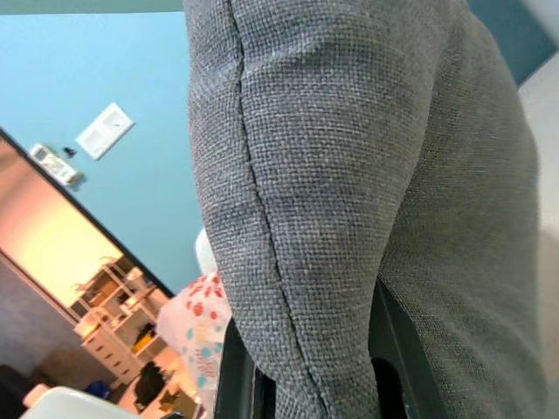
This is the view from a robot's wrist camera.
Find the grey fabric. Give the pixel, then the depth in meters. [350, 201], 0.068 m
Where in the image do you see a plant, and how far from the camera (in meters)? no plant in this image
